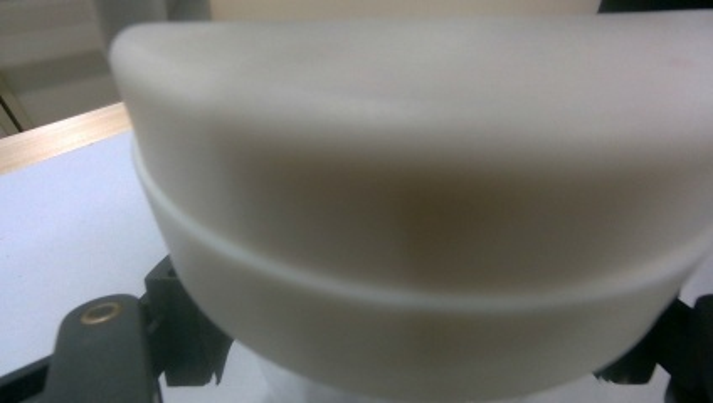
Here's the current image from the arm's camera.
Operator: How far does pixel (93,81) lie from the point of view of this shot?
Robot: Looks like 1.155 m.
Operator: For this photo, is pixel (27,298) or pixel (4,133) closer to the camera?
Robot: Pixel (27,298), it seems.
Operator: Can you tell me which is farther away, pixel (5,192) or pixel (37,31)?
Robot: Pixel (37,31).
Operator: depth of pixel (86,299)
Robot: It's 0.145 m away.
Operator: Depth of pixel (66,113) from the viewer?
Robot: 1.141 m from the camera.
